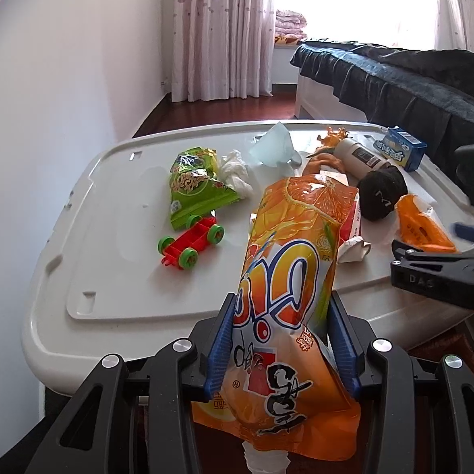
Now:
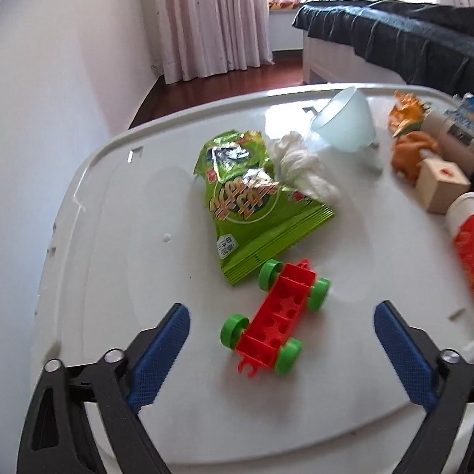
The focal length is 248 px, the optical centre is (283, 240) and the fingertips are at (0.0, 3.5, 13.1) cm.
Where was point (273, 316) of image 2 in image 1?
[189, 243]
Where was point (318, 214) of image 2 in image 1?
[231, 196]
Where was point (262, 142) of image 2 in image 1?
[214, 156]
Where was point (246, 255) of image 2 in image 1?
[185, 213]
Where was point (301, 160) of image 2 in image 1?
[230, 167]
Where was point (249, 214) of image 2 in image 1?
[190, 190]
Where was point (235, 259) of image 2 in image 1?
[178, 214]
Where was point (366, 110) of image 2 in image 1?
[282, 138]
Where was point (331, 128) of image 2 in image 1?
[257, 149]
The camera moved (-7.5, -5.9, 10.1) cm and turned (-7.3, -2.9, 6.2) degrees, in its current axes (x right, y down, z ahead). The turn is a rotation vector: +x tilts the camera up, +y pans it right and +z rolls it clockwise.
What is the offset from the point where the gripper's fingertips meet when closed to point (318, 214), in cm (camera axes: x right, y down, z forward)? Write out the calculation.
In image 1: (231, 196)
Lens distortion: small
Without the rotation = (231, 196) rotated by (7.3, 2.9, -6.2) degrees = (236, 169)
Shift in x = 236 − 318 = -82 px
Pixels from centre = 236 − 283 = -47 px
Depth = (focal length × move right − pixels from centre × move ahead) ÷ shift = (248 × (-7.5) − (-47) × 10.1) ÷ (-82) = (-1860 − (-474.7)) ÷ (-82) = -1385.3 ÷ (-82) = 16.9 cm
Right of the camera = (x − centre x) × depth ÷ focal length = (318 − 283) × 16.9 ÷ 248 = 2.4 cm
Down from the camera = (y − centre y) × depth ÷ focal length = (214 − 240) × 16.9 ÷ 248 = -1.8 cm
Offset = (right, down, depth) − fingertips = (2.4, -1.8, 16.9) − (0.0, 3.5, 13.1) = (2.4, -5.3, 3.8) cm
Is that point where the fingertips would close? no
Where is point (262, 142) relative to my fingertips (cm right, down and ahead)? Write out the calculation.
In image 1: (214, 156)
Lens distortion: too large to triangulate
Depth by eye ≈ 19.8 cm
Right of the camera ≈ -1.8 cm
Down from the camera ≈ -8.2 cm
Offset = (right, down, depth) − fingertips = (-1.8, -8.2, 19.8) − (0.0, 3.5, 13.1) = (-1.8, -11.7, 6.7) cm
Is that point where the fingertips would close? no
